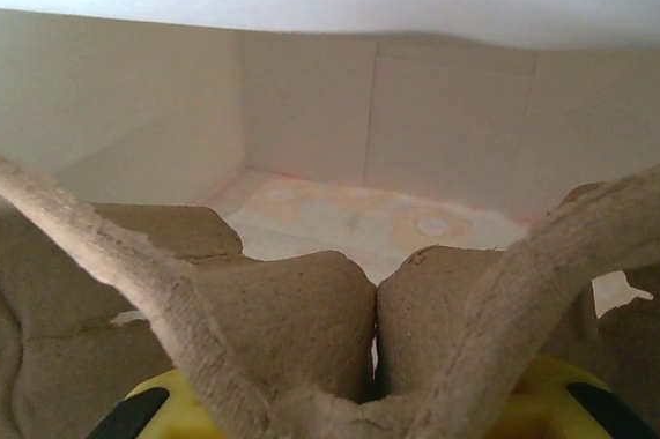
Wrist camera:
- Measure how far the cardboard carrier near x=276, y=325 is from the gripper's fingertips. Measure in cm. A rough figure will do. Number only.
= 3
